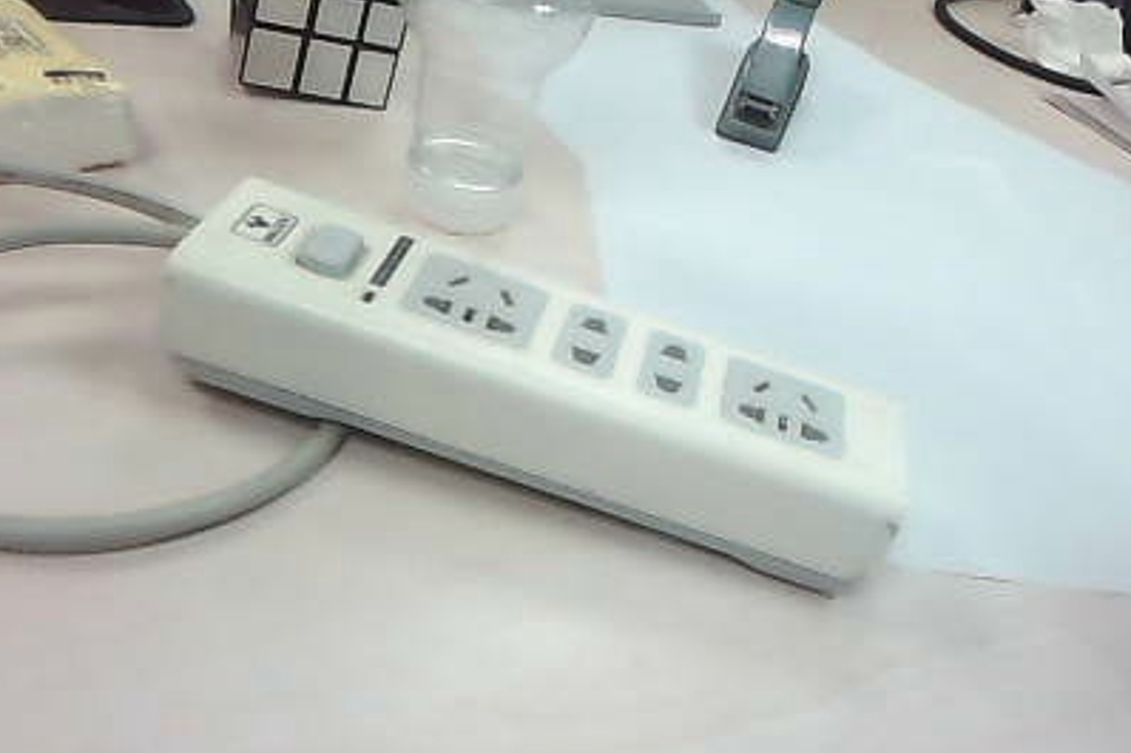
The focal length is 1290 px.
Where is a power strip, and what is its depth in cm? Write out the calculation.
Position in the image: (527, 367)
Opposite edges: (168, 257), (906, 508)
Apparent size = sqrt((906 - 168)^2 + (508 - 257)^2) = 780 px
Actual size: about 19.4 cm
Distance from the camera = focal length * actual size / apparent size = 1290 * 19.4 / 780 = 32.1 cm
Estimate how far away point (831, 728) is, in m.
0.305
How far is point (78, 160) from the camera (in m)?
0.414
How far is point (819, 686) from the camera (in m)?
0.315
